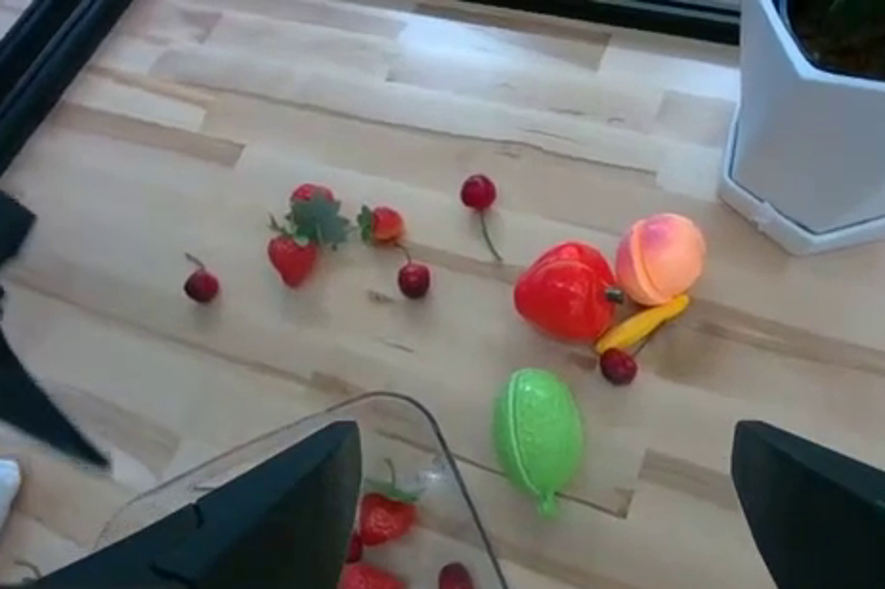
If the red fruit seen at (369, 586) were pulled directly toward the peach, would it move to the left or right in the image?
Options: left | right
right
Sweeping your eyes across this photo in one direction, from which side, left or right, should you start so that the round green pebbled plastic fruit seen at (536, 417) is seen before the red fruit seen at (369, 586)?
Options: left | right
right
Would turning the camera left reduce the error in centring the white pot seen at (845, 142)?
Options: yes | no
no
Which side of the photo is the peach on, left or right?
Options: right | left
right
